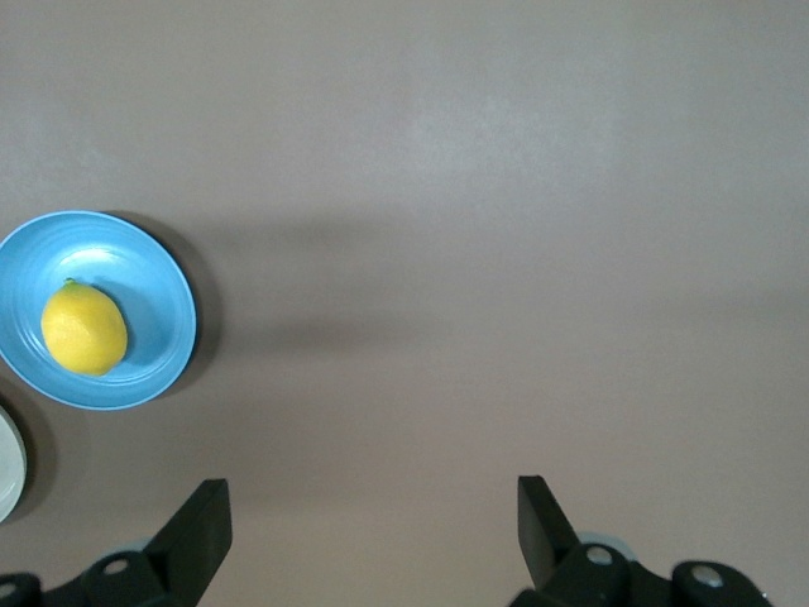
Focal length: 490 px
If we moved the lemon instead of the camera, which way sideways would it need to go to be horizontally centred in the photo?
right
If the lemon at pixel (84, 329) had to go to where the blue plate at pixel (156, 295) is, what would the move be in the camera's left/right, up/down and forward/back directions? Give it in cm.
right by 4.0 cm, up by 3.1 cm, forward by 4.8 cm
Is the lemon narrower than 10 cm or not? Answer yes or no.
yes
